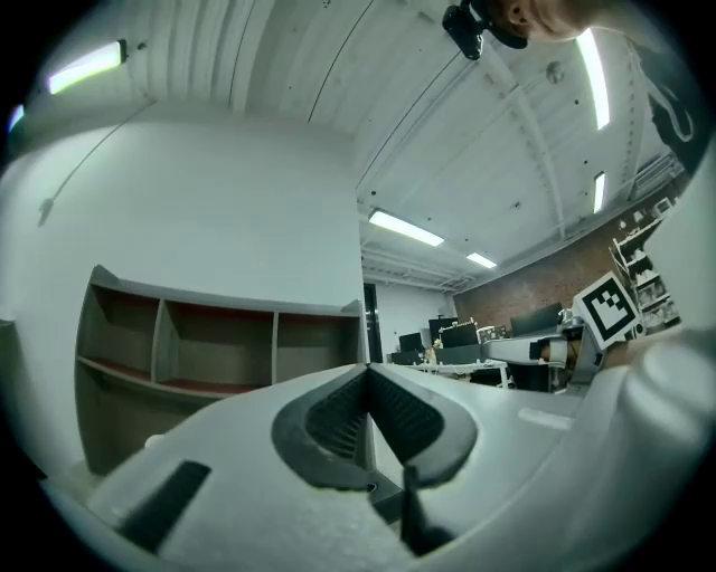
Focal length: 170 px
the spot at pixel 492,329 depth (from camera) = 1.818 meters
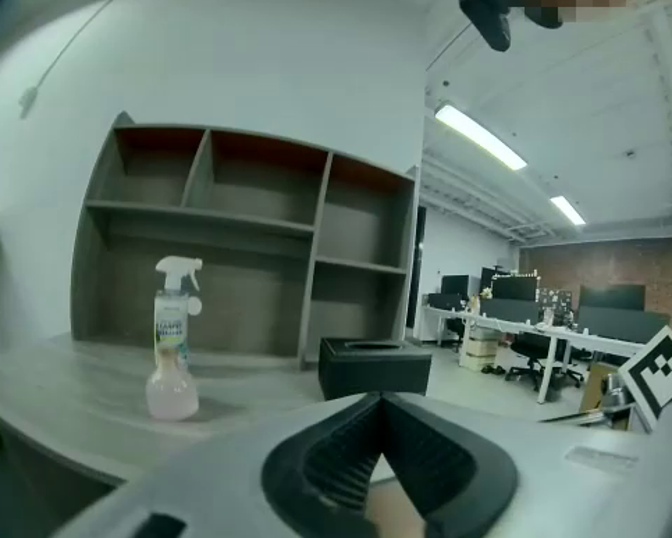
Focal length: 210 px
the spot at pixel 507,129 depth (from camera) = 1.623 meters
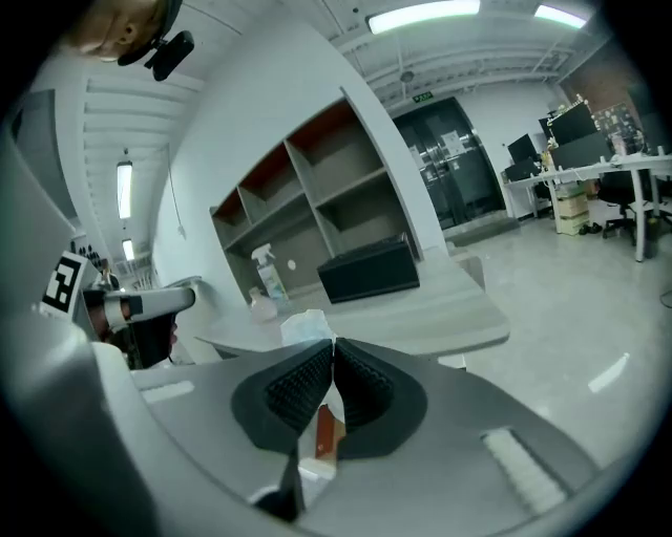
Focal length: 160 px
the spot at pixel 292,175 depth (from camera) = 0.612 meters
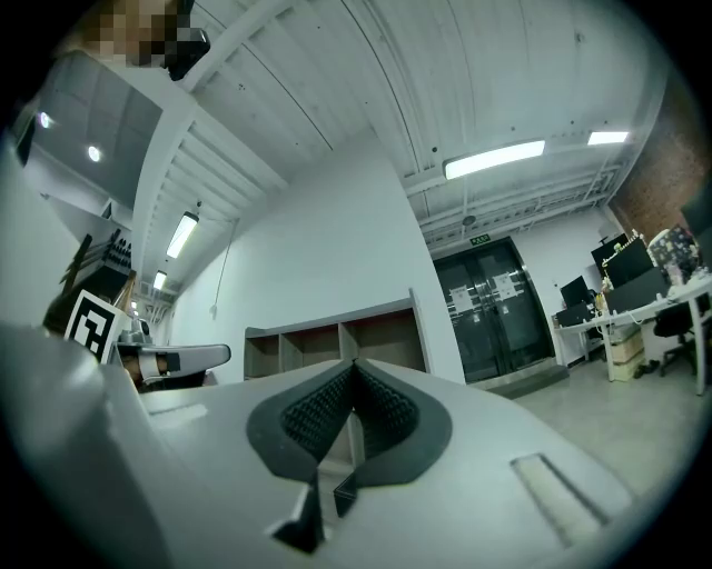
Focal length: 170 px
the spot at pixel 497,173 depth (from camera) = 1.564 meters
